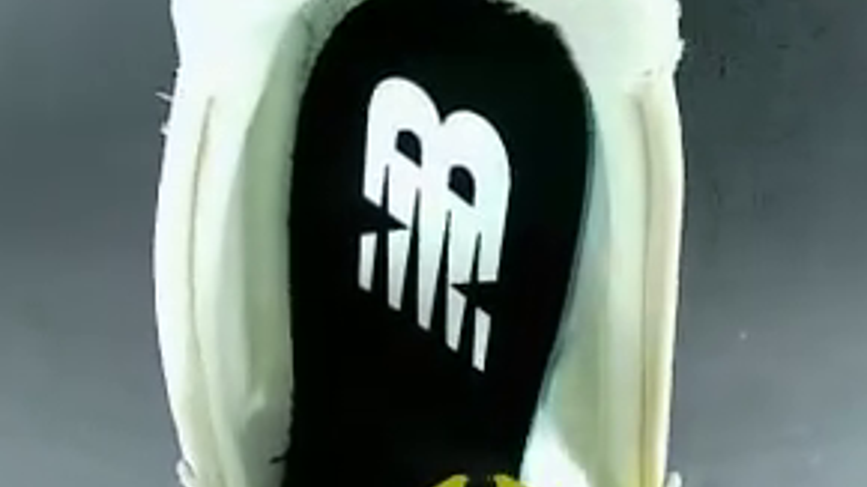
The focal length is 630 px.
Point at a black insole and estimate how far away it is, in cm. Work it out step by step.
Location: (437, 177)
Endpoints: (290, 265), (571, 277)
Apparent size = sqrt((571 - 290)^2 + (277 - 265)^2) = 281 px
True size: about 5.8 cm
Distance = focal length * true size / apparent size = 630 * 5.8 / 281 = 13.0 cm
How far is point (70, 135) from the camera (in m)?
0.147
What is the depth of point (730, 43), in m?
0.158
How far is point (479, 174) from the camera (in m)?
0.118
